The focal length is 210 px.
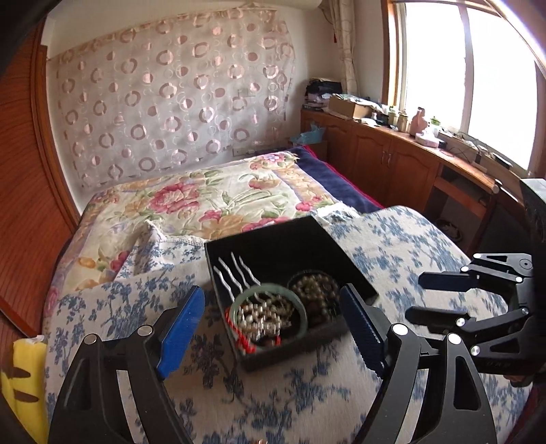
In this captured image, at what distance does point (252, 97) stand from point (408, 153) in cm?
141.7

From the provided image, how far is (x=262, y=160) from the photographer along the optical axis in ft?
4.160

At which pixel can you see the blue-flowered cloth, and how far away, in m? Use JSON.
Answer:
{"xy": [392, 239], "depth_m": 0.293}

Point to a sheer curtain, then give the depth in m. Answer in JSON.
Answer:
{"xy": [170, 95], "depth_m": 1.351}

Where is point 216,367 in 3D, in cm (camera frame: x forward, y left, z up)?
(16.2, 5.2, -12.6)

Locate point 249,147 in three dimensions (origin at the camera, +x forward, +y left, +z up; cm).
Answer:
(193.7, 22.7, 83.8)

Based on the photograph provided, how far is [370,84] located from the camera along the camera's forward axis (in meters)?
1.435

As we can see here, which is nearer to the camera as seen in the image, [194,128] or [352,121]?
[352,121]

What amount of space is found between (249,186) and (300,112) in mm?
1409

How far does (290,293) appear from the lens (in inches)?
7.70

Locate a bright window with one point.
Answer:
(477,75)

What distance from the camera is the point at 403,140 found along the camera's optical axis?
1.051m

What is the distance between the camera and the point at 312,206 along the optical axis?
870 mm

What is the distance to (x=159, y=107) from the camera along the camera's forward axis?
1.367 m

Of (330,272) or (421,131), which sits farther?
(421,131)

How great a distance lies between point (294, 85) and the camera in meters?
1.707

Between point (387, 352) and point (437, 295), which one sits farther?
point (437, 295)

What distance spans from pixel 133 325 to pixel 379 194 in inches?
62.88

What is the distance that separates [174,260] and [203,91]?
5.181ft

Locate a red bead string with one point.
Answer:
(239, 331)

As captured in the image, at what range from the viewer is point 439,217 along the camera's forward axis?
4.061 ft
